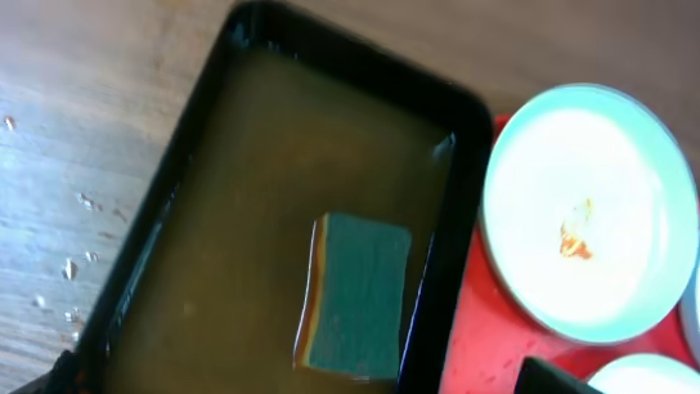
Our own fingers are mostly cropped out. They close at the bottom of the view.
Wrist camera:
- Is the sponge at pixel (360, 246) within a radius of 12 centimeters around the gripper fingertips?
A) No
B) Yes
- A) No
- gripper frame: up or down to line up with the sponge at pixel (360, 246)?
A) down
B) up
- A) down
